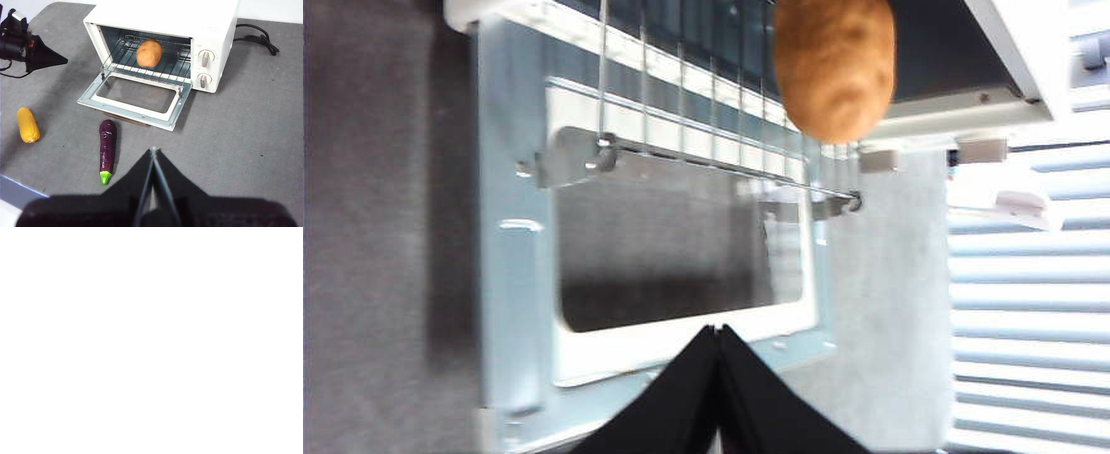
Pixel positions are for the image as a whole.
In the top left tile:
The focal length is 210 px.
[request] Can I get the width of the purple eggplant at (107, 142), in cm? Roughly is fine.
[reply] 4 cm
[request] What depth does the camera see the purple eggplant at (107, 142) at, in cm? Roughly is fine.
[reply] 54 cm
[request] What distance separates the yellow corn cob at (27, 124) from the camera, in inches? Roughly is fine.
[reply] 23 in
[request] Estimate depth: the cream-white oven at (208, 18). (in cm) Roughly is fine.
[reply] 49 cm
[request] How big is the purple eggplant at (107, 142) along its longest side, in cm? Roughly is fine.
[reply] 16 cm
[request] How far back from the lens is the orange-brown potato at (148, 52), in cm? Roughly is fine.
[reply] 56 cm
